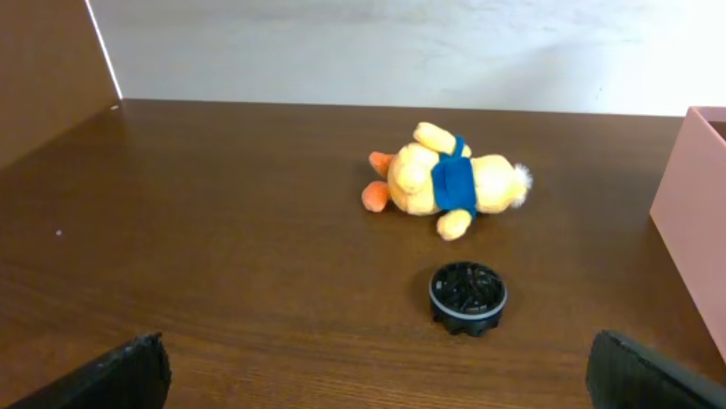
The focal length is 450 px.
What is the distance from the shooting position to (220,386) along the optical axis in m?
0.28

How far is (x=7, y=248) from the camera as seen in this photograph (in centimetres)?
41.1

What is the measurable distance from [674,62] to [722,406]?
1.932ft

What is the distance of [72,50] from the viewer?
2.019 ft

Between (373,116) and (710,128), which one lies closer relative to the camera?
(710,128)

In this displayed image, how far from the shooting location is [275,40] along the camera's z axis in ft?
1.99

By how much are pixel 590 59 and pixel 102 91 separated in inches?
26.81

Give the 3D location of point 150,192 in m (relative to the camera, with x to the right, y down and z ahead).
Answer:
(-0.222, -0.013, 0.476)

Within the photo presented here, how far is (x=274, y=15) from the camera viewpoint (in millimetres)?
588

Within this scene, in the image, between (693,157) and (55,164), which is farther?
(55,164)

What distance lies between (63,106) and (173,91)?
14.4 centimetres

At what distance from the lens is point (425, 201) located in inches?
15.10

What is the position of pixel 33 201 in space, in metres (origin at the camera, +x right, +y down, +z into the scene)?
(-0.343, -0.003, 0.475)

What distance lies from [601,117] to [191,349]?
530 mm

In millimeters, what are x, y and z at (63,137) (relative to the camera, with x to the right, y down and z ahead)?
(-398, -90, 607)

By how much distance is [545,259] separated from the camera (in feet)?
1.15

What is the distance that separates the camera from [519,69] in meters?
0.56

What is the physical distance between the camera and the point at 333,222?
41.1 cm

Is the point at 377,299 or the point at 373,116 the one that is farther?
the point at 373,116

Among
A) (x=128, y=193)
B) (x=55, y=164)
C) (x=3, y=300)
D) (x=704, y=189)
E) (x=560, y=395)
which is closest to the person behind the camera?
(x=560, y=395)

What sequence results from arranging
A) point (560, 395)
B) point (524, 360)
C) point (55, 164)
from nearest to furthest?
point (560, 395)
point (524, 360)
point (55, 164)

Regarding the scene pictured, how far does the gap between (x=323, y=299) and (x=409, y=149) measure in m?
0.15

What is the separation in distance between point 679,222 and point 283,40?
1.650 ft
